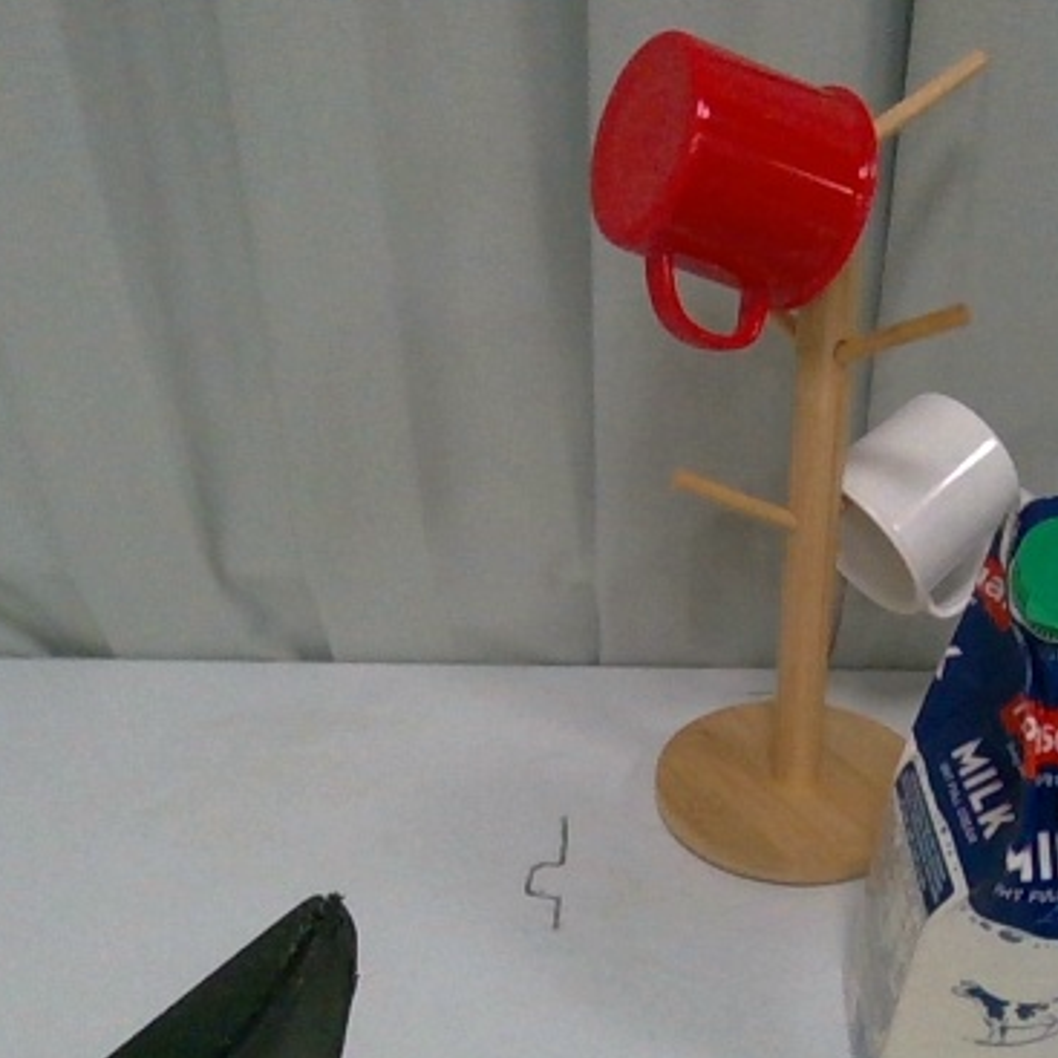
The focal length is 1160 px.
[request] To centre the wooden mug tree in the photo, should the wooden mug tree be slid left or right, as seen from the camera?
[reply] Left
[request] If the two objects were slid sideways until they lined up along the camera's line of sight, which would block the other from view, the wooden mug tree or the cup?
[reply] The cup
[request] In OpenGL-style texture coordinates with v = 0 at the bottom of the image, which has the smaller v, the wooden mug tree or the cup?
[reply] The wooden mug tree
[request] After a horizontal flip of this frame, like a selfie preview, where would the cup appear: right or left?
[reply] Left
[request] Rebuilding this photo as paper cutout layers, should the wooden mug tree be placed in front of the cup?
[reply] No
[request] Moving your eyes upward from the bottom of the picture, which do you hit first: the wooden mug tree or the cup?
[reply] The wooden mug tree
